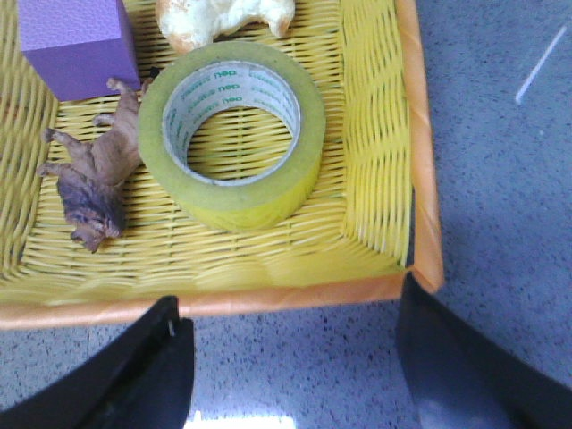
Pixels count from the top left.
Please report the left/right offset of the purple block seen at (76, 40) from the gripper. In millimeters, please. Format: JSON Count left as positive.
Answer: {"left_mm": 131}
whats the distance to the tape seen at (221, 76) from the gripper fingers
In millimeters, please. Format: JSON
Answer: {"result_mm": 205}
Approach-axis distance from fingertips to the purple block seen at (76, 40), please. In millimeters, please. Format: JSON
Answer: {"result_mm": 191}
